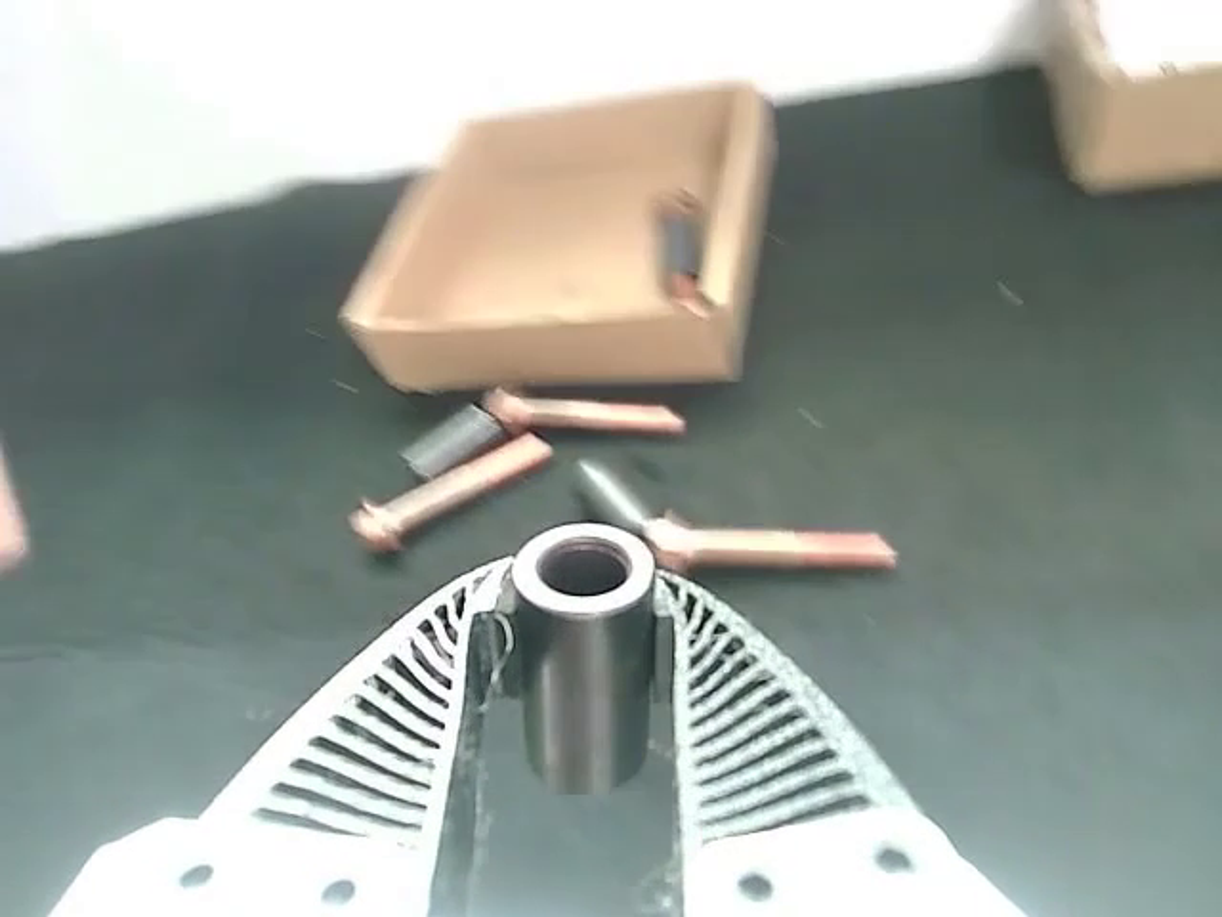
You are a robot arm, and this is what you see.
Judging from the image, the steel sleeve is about 43 millimeters long.
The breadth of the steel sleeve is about 20 millimeters.
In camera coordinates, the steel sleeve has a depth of 125 millimeters.
